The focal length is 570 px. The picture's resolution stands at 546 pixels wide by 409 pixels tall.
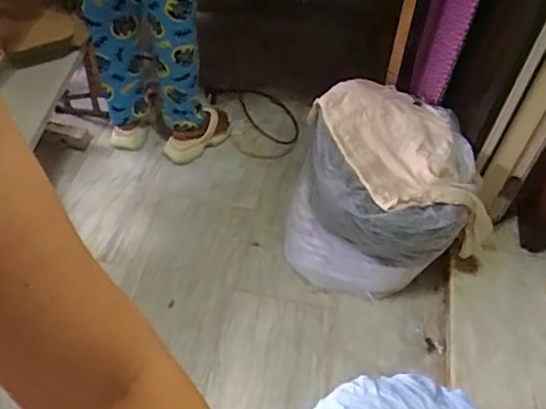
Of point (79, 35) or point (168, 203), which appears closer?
point (79, 35)

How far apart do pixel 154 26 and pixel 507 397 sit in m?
1.38

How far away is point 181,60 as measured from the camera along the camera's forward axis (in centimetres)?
166.0

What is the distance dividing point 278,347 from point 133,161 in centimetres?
84.0

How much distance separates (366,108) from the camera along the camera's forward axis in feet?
5.25

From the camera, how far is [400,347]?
1.51 metres

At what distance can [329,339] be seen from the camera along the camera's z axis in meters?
1.53

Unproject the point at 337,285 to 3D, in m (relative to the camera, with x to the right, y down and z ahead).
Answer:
(0.184, 0.231, 1.630)

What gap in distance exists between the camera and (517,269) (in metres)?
1.66

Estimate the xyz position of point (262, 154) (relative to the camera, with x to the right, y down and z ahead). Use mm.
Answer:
(-37, -174, 1958)

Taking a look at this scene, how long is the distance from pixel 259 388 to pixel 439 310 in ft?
1.80

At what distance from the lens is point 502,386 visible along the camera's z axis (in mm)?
1453

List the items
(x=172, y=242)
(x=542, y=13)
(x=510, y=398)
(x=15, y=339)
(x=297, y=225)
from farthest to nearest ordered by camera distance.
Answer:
(x=172, y=242), (x=297, y=225), (x=510, y=398), (x=542, y=13), (x=15, y=339)

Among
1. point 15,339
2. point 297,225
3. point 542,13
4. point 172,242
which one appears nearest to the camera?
point 15,339

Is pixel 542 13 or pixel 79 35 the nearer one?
pixel 542 13

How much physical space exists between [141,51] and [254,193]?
1.819 ft

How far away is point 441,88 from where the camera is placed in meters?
1.75

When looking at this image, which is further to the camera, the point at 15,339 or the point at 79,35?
the point at 79,35

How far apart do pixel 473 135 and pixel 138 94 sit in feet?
3.45

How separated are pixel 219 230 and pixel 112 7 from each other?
735mm

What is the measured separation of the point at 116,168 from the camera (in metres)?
1.89

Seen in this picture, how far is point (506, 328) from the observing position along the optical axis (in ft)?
5.03

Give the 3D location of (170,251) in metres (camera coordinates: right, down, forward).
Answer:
(-0.320, 0.148, 1.788)
